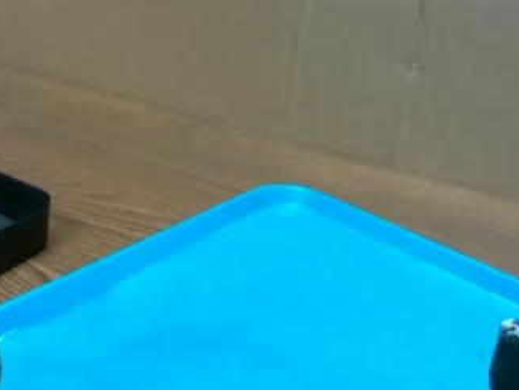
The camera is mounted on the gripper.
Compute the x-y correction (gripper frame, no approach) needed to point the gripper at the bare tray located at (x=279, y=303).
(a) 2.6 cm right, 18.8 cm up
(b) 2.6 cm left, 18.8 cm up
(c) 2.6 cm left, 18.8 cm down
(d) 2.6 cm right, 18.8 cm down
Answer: (d) 2.6 cm right, 18.8 cm down
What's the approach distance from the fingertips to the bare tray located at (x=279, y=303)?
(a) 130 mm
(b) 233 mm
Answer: (b) 233 mm
